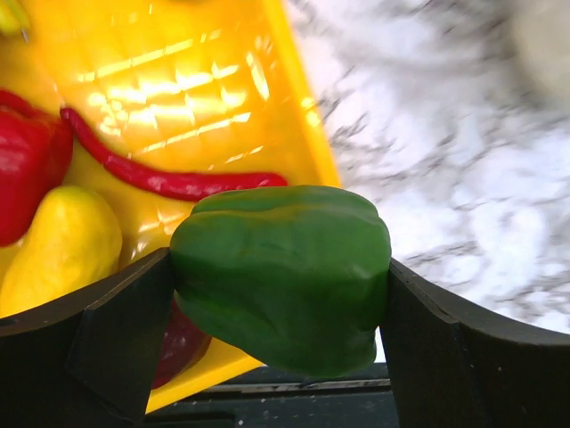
> The surface at x=56, y=65 nearer to the lens than the green pepper at pixel x=283, y=272?
no
> Does the camera see the yellow tray at pixel x=196, y=80 at a greater distance than the red fruit at pixel x=27, y=169?
yes
> Is the yellow lemon at pixel x=62, y=250 more distant from the camera than 9 cm?
yes
> Who's closer to the camera, the surface at x=48, y=278 or the red chili at pixel x=160, y=183?
surface at x=48, y=278
> what depth is the surface at x=469, y=167 at
Answer in cm. Number only.
29.6
> Please verify whether the lens is less than 20 cm from the surface at x=413, y=380.
yes
> What depth would a depth sensor at the camera report for the surface at x=362, y=206 (cm)? Number only.
13.4
